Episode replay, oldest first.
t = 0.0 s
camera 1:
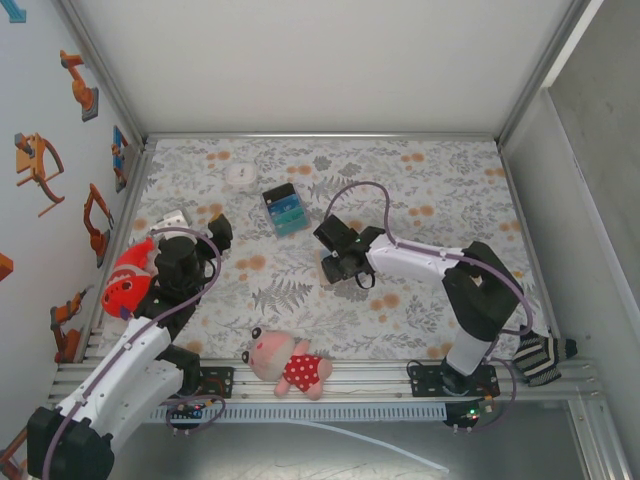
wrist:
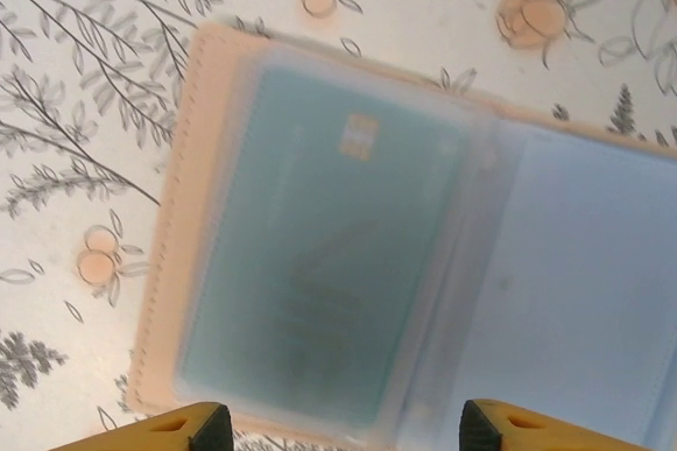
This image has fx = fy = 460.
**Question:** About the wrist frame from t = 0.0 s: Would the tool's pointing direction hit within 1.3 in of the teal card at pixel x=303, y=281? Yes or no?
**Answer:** Yes.

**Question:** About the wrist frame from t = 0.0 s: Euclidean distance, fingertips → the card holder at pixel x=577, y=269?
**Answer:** 3.1 in.

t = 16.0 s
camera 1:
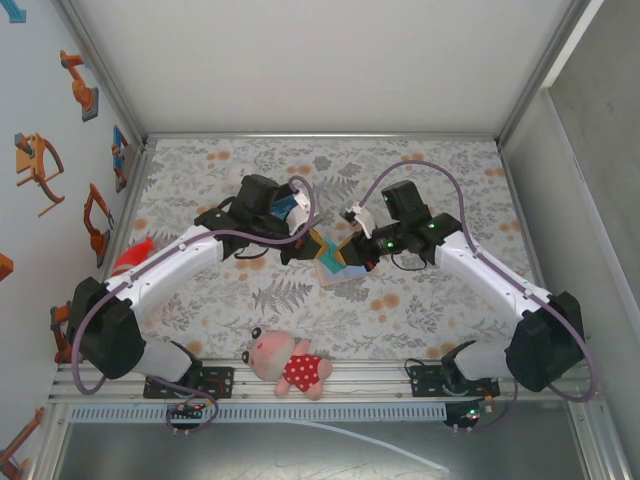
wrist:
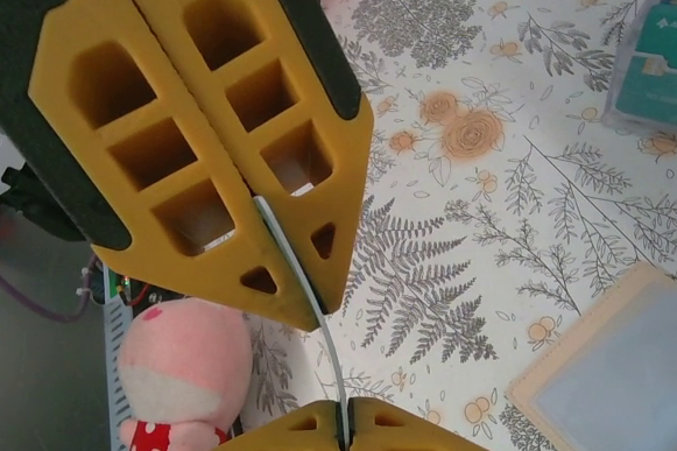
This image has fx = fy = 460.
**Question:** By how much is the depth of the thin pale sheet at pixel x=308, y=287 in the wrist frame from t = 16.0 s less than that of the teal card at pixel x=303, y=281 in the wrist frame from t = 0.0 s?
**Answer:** 1.7 in.

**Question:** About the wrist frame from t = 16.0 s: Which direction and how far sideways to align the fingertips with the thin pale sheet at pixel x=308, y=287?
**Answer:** Left by 0.3 in.

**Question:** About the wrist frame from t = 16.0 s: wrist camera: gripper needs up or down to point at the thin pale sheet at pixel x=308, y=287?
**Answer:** Up.

